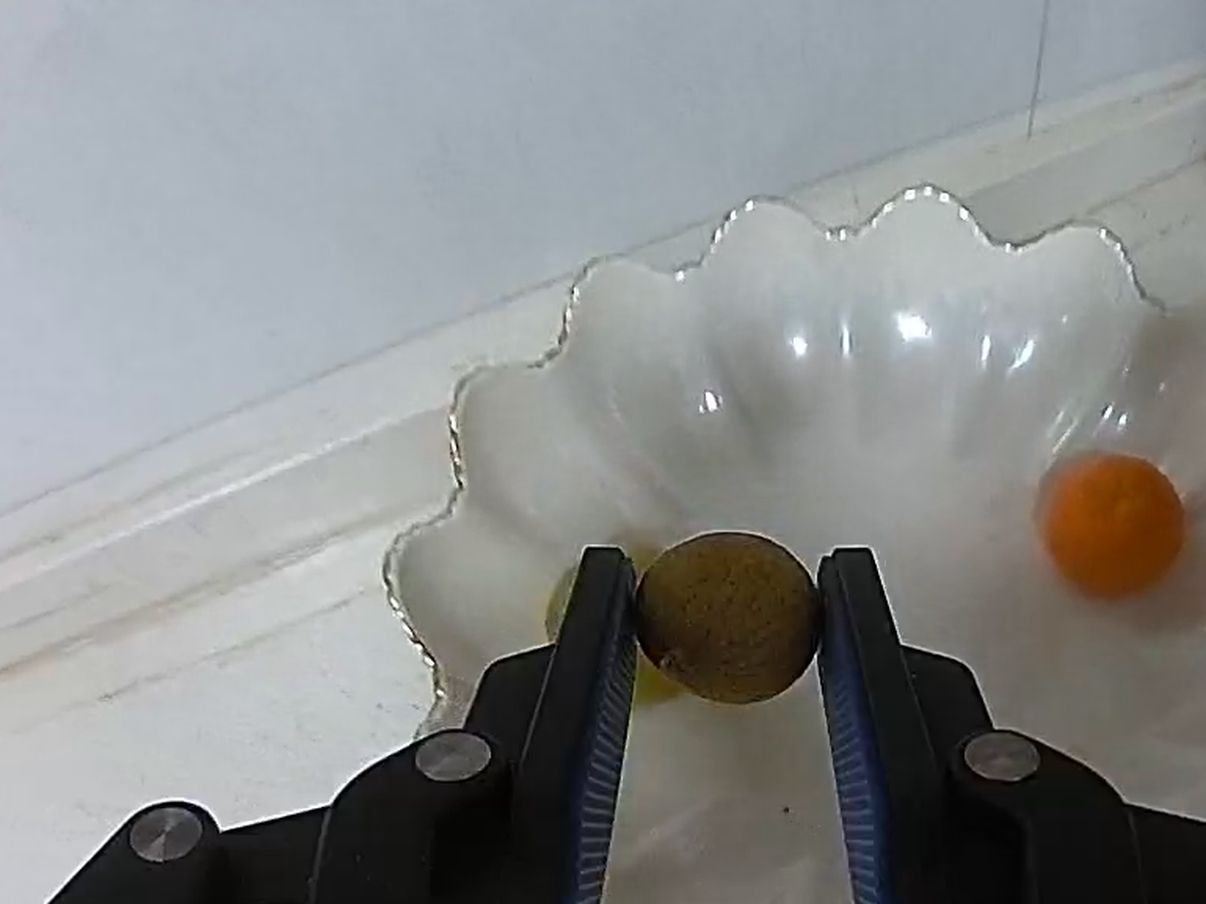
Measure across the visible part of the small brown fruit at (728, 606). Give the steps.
Actual size ≈ 2.2 cm
Opposite edges: (728, 532), (728, 703)
Apparent size = 703 - 532 = 171 px
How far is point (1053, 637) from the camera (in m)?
0.285
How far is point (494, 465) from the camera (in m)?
0.287
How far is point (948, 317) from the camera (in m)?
0.342
